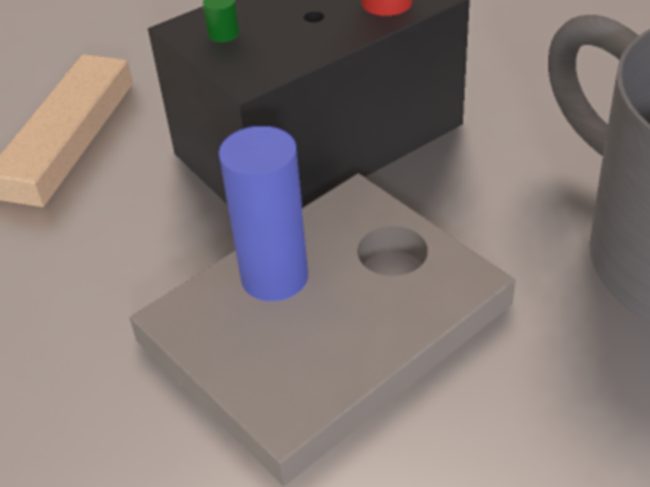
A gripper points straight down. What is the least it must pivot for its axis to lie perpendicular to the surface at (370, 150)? Around 90°.
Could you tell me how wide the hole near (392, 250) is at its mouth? Around 23 mm.
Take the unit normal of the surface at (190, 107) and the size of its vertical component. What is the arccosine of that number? Around 90°.
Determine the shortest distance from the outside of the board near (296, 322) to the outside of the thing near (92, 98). Around 75 mm.
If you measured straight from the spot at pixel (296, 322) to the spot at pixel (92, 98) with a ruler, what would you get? Around 142 mm.
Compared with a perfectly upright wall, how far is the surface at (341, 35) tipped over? Around 90°.
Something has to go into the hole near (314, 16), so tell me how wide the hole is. Around 7 mm.
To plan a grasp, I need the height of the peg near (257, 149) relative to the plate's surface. Around 50 mm.
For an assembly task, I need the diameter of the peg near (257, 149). Around 21 mm.
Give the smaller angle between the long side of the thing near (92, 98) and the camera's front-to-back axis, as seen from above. Around 19°.
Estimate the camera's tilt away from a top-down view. Around 46°.
